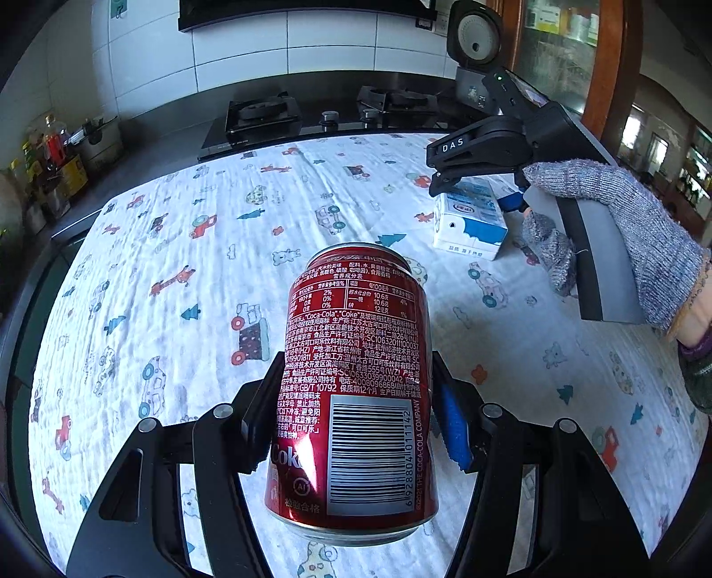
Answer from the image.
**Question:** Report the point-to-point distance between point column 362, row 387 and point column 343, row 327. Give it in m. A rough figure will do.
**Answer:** 0.02

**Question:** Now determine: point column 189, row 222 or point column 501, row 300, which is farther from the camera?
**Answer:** point column 189, row 222

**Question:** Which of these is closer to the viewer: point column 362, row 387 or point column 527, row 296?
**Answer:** point column 362, row 387

